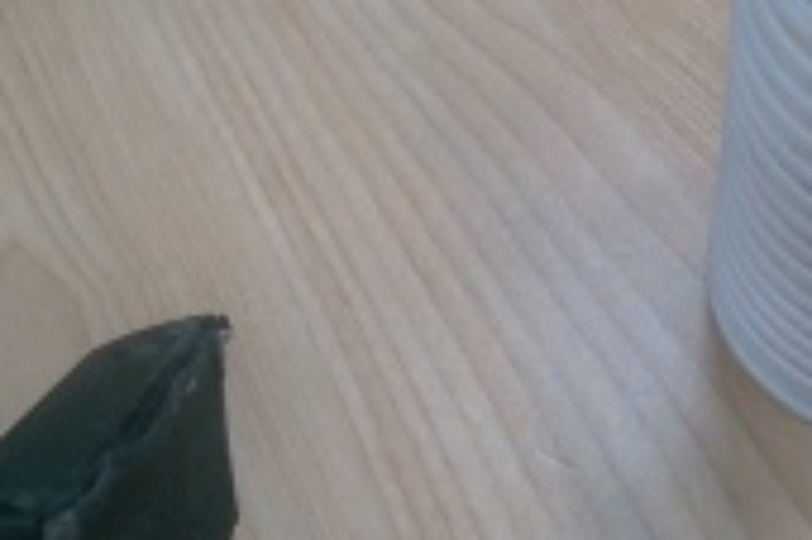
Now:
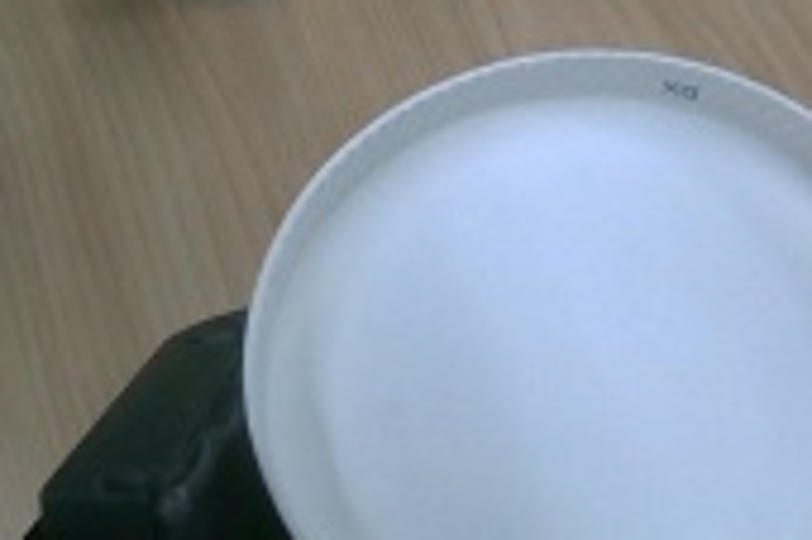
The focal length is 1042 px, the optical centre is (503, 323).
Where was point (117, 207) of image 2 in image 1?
out of view
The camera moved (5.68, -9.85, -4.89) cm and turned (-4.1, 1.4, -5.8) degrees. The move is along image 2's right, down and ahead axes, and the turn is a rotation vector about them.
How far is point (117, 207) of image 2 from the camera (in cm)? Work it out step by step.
In image 1: out of view, so can't triangulate
Estimated depth ≈ 31.1 cm
